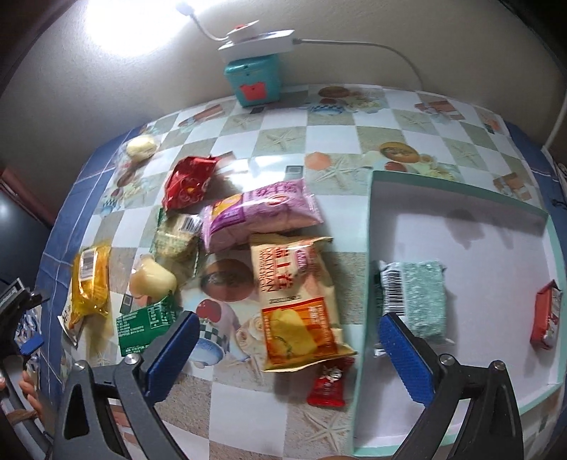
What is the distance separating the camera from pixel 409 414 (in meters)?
0.114

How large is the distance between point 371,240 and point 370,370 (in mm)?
108

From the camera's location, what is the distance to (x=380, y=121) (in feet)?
0.813

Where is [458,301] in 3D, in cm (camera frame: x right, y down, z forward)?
(14.9, 4.5, 14.2)

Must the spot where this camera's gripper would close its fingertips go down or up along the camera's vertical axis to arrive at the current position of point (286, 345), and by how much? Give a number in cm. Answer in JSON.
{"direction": "down", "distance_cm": 2.7}

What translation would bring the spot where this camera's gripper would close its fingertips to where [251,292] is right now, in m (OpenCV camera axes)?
(-0.031, 0.000, 0.051)

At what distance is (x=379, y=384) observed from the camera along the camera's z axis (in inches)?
5.14

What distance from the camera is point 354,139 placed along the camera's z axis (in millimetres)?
236

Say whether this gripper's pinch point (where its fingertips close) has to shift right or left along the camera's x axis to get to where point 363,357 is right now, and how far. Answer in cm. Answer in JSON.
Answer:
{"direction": "right", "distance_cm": 5.6}

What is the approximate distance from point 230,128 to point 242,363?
31.0 centimetres

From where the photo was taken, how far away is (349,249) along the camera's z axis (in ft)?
0.595

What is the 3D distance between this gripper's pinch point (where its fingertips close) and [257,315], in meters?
0.052

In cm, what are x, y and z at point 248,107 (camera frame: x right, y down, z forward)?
(-6.6, -24.1, 31.0)

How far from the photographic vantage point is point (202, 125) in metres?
0.310

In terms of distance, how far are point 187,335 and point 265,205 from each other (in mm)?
111

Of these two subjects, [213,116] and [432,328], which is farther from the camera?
[213,116]

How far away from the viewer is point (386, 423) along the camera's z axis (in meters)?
0.115

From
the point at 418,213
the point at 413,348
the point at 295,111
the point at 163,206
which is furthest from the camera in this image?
the point at 295,111

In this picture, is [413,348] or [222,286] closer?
[413,348]

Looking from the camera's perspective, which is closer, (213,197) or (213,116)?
(213,197)

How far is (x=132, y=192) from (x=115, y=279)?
14.3cm

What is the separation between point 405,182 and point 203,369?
24.7 centimetres

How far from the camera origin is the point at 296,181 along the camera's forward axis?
0.188m

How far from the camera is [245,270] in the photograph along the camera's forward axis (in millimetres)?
189

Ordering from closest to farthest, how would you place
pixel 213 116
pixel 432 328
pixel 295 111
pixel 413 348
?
pixel 413 348
pixel 432 328
pixel 295 111
pixel 213 116

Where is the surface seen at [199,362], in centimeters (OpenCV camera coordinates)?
(-7.6, 9.8, 16.0)

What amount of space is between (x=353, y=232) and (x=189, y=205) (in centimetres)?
17.1
